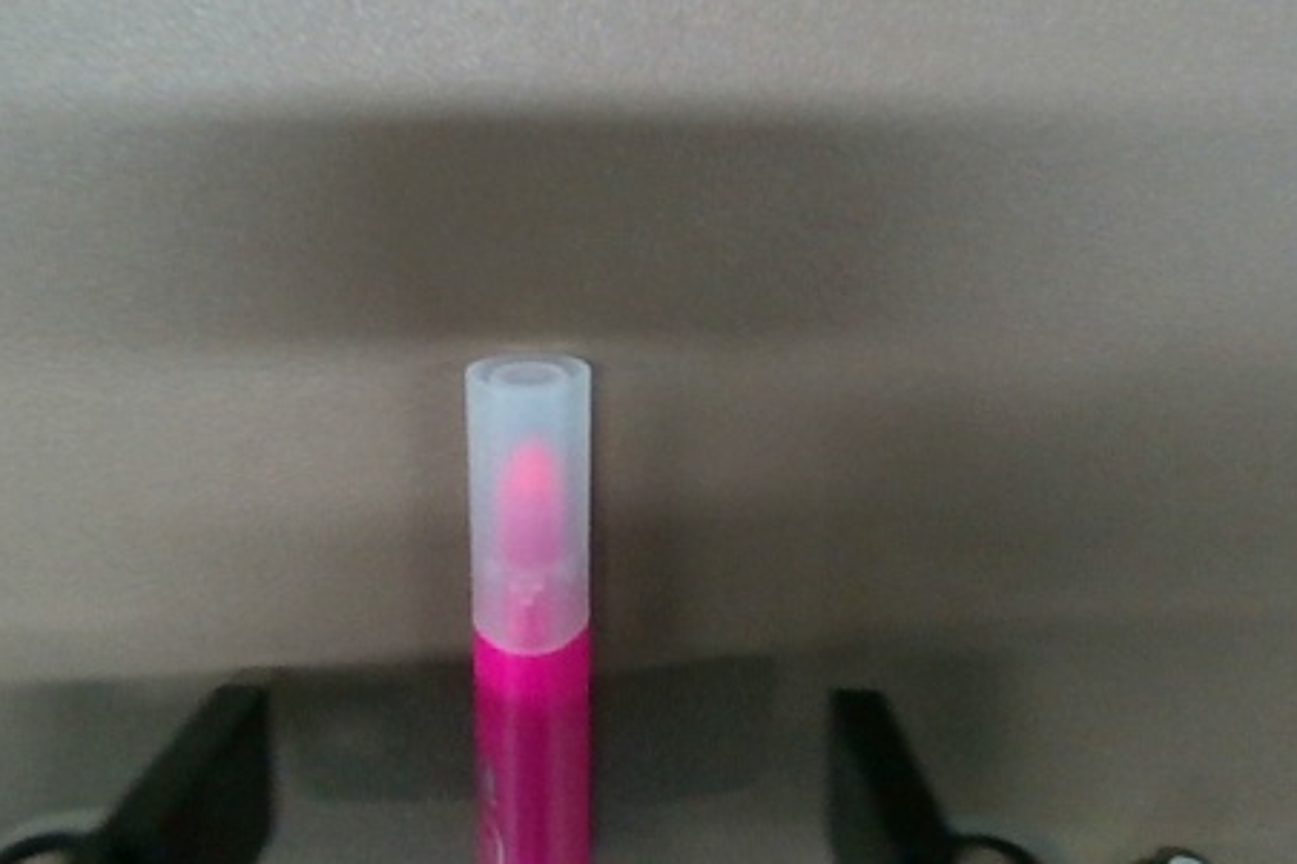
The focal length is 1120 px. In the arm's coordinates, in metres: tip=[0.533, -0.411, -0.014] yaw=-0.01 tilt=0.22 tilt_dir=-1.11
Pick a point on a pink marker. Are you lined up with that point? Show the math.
Pink marker: pixel (529, 759)
Going straight down, the gripper lands at: (550, 728)
Gap right in the image ≈ -0.003 m
Gap up in the image ≈ 0.007 m (measured parallel to the ground, though from here the point appears below the landing spot)
Image right, in the arm's axes = (cos(yaw), sin(yaw)) = (cos(-0.01), sin(-0.01)) = (1.000, -0.010)
Image up, in the arm's axes = (-sin(yaw), cos(yaw)) = (0.010, 1.000)
Move = gap right · image right + gap up · image up = -0.003 · (1.000, -0.010) + 0.007 · (0.010, 1.000) = (-0.003, 0.007) m
Goal = tip + move = (0.533, -0.411) + (-0.003, 0.007) = (0.530, -0.404) m
Length of the move = √((-0.003)² + 0.007²) = 0.008 m
Lined up (within 0.02 m)? 0.008 < 0.02, so yes
